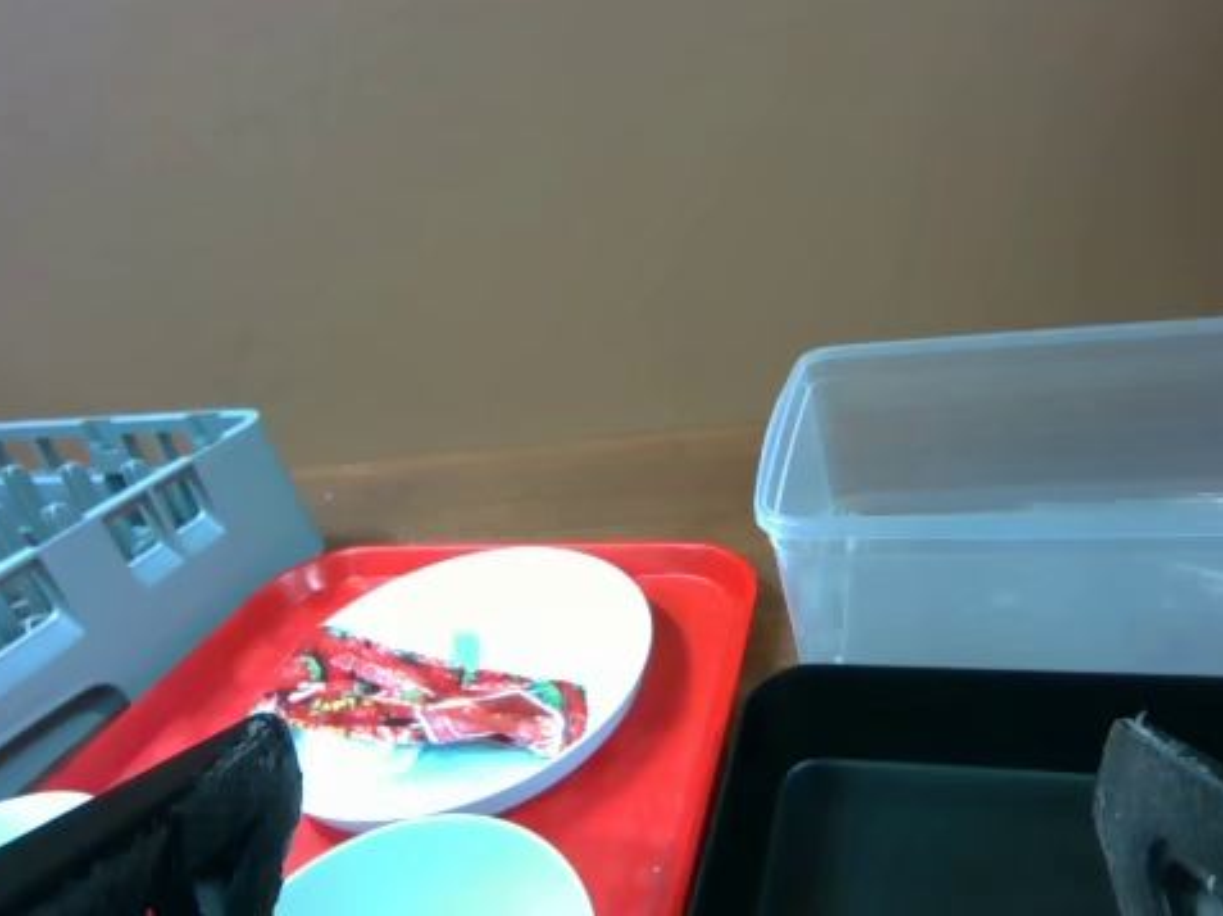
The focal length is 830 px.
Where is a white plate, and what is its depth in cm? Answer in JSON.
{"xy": [457, 863], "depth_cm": 26.3}
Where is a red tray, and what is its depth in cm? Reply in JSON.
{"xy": [621, 814], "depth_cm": 31.6}
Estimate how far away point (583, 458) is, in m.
0.626
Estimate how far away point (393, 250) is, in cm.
61.7
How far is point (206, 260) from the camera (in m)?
0.643
